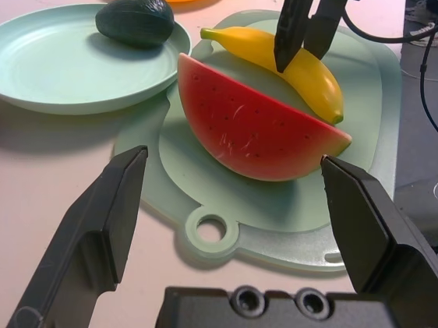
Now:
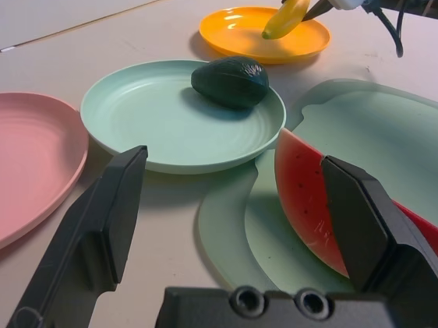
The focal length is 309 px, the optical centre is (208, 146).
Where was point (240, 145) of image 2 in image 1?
[151, 81]
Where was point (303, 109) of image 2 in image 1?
[213, 42]
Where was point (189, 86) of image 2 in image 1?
[96, 31]
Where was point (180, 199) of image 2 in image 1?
[95, 139]
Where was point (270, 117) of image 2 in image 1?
[179, 52]
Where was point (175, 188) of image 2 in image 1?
[89, 130]
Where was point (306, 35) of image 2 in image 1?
out of view
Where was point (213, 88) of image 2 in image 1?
[118, 29]
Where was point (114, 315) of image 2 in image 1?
[39, 250]
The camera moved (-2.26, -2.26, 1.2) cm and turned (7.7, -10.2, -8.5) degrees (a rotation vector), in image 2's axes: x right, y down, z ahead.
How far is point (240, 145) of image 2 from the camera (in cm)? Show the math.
Same point in image 1: (151, 81)
Lens distortion: small
Corrected for the turn = (151, 81) rotated by (-7.7, 10.2, 8.5) degrees = (214, 121)
Disparity in x = 214 - 240 = -26 px
Pixels from centre = 214 - 208 = 6 px
Depth = (focal length * move right - pixels from centre * move ahead) / disparity = (309 * (-2.26) - 6 * 1.2) / (-26) = (-698.34 - 7.2) / (-26) = -705.54 / (-26) = 27.1 cm
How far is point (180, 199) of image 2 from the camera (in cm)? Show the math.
Same point in image 1: (95, 139)
Lens distortion: small
Corrected for the turn = (95, 139) rotated by (-7.7, 10.2, 8.5) degrees = (153, 168)
Disparity in y = 168 - 199 = -31 px
Pixels from centre = 168 - 146 = 22 px
Depth = (focal length * move down - pixels from centre * move ahead) / disparity = (309 * (-2.26) - 22 * 1.2) / (-31) = (-698.34 - 26.4) / (-31) = -724.74 / (-31) = 23.4 cm
